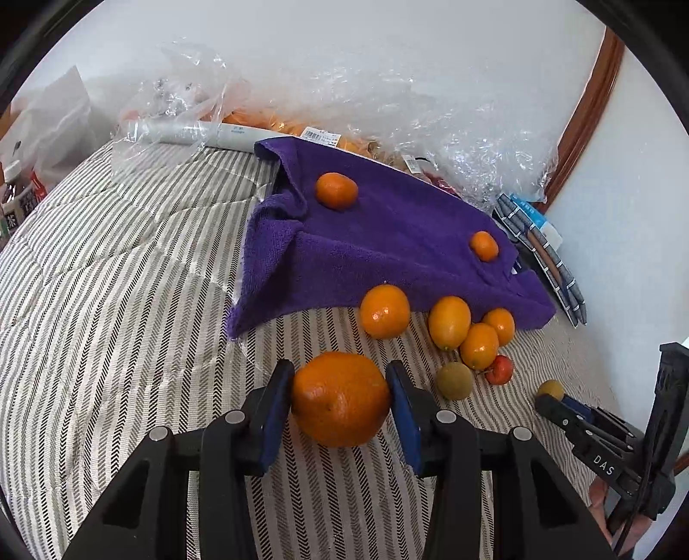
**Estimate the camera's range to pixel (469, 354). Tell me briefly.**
Along the camera's viewing axis, pixel (469, 354) is 16.8 centimetres out.

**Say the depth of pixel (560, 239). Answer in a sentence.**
The distance from the camera to pixel (560, 239) comes out to 41.7 centimetres.

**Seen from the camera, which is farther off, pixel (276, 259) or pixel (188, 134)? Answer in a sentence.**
Between pixel (276, 259) and pixel (188, 134), the one lying at greater depth is pixel (188, 134).

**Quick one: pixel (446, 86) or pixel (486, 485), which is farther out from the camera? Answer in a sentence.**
Between pixel (486, 485) and pixel (446, 86), the greater distance from the camera belongs to pixel (446, 86).

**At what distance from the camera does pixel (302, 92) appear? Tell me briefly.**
From the lens, pixel (302, 92) is about 32.7 centimetres away.

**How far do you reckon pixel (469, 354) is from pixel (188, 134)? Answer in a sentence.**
The real-world distance between pixel (469, 354) and pixel (188, 134) is approximately 36.9 centimetres.

